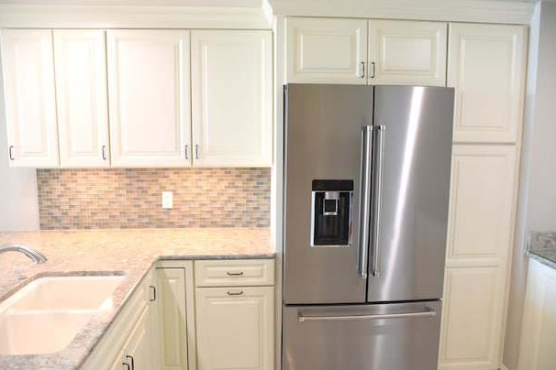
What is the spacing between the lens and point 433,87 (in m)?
1.87

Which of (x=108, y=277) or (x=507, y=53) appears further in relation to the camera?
(x=507, y=53)

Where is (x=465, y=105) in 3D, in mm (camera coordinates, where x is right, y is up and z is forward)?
(1090, 461, 2049)

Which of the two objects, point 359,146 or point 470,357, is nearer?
point 359,146

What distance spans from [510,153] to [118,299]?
2.23 m

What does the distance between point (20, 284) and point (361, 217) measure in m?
1.63

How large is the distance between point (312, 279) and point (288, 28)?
137 cm

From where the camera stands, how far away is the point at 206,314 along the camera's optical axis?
6.55 ft

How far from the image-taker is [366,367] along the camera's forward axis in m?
1.96

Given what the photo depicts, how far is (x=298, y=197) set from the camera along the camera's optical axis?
1850mm

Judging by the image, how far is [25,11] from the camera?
205 cm

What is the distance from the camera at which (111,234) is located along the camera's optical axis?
237 centimetres

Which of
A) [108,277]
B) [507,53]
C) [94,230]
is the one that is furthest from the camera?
[94,230]

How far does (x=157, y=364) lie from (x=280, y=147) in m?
1.41

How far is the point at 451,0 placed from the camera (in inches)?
76.4

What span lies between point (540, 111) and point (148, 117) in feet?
7.65

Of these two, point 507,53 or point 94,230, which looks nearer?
point 507,53

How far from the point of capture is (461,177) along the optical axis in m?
2.07

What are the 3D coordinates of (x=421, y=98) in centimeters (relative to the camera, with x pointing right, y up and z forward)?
(76, 46, 186)

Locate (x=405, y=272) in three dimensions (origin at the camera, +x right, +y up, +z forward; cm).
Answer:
(71, -49, 195)

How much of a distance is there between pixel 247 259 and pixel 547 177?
183 centimetres

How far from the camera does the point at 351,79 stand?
1.96m

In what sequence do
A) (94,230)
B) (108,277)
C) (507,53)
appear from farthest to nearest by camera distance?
(94,230)
(507,53)
(108,277)
